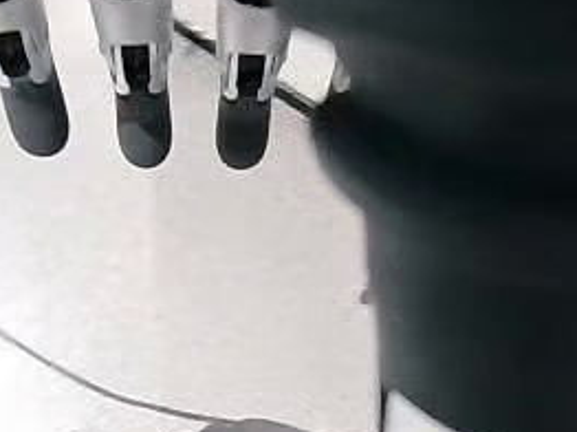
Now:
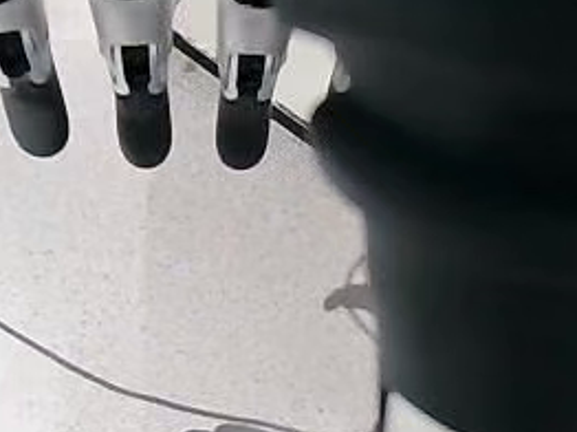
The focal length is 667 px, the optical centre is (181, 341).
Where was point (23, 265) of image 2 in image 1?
[30, 262]
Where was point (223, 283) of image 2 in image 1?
[235, 271]
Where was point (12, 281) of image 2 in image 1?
[19, 278]
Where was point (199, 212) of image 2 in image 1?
[207, 200]
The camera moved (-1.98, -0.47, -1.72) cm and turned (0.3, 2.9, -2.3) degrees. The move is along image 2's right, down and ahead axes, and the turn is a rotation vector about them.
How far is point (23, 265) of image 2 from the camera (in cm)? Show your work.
In image 1: (30, 262)
Lens distortion: small
Corrected for the turn = (30, 262) rotated by (-0.3, -2.9, 2.3) degrees = (-3, 258)
Parallax in x = -3 - 23 = -26 px
Pixels from centre = -3 - 181 = -184 px
Depth = (focal length · move right - pixels from centre · move ahead) / parallax = (667 · (-1.98) - (-184) · (-1.72)) / (-26) = (-1320.66 - 316.48) / (-26) = -1637.14 / (-26) = 63.0 cm
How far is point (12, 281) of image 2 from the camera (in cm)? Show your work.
In image 1: (19, 278)
Lens distortion: small
Corrected for the turn = (19, 278) rotated by (-0.3, -2.9, 2.3) degrees = (-14, 273)
Parallax in x = -14 - 12 = -26 px
Pixels from centre = -14 - 181 = -195 px
Depth = (focal length · move right - pixels from centre · move ahead) / parallax = (667 · (-1.98) - (-195) · (-1.72)) / (-26) = (-1320.66 - 335.4) / (-26) = -1656.06 / (-26) = 63.7 cm
